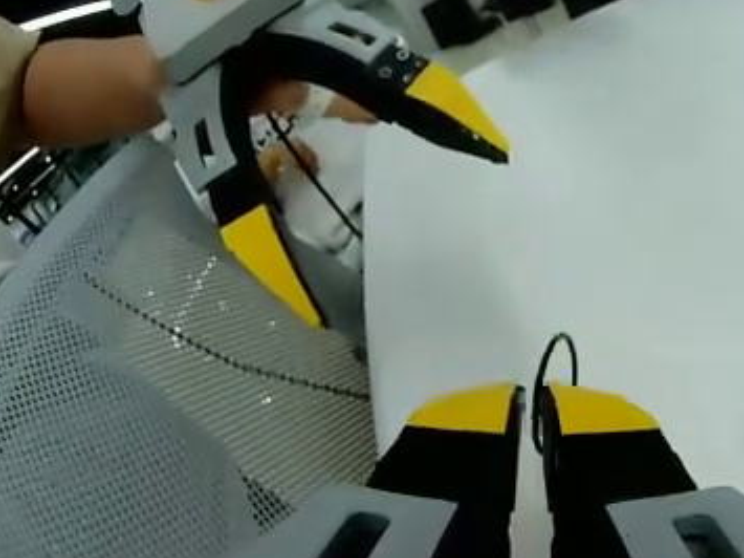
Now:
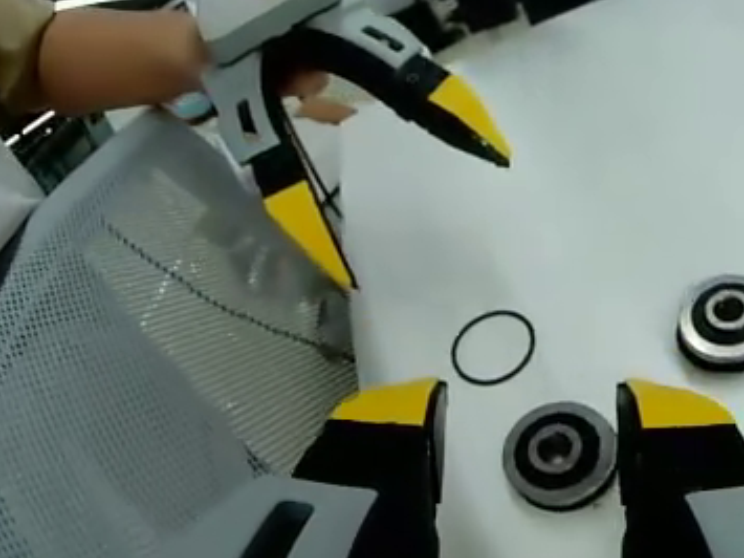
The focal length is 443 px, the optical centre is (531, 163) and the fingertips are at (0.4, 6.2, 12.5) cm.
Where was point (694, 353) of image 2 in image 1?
out of view
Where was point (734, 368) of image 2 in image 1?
out of view
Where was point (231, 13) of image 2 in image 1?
[181, 25]
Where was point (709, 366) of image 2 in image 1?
out of view
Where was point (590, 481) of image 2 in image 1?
out of view
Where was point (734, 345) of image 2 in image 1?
out of view
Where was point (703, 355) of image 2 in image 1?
out of view
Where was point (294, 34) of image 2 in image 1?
[256, 40]
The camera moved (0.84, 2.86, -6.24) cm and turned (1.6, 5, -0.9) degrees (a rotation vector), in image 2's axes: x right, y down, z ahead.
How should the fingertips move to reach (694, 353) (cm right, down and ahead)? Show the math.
Match in image 1: out of view, so can't triangulate
Depth by eye ≈ 15.2 cm
Right of the camera ≈ 6.3 cm
Down from the camera ≈ 7.3 cm
Offset = (right, down, depth) - fingertips = (6.3, 7.3, 15.2) - (0.4, 6.2, 12.5) = (5.9, 1.1, 2.7) cm
Would the fingertips close on that exact spot? no
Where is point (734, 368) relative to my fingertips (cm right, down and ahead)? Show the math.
Match in image 1: out of view, so can't triangulate
Depth by eye ≈ 14.4 cm
Right of the camera ≈ 7.8 cm
Down from the camera ≈ 7.8 cm
Offset = (right, down, depth) - fingertips = (7.8, 7.8, 14.4) - (0.4, 6.2, 12.5) = (7.4, 1.6, 1.9) cm
Would the fingertips close on that exact spot? no
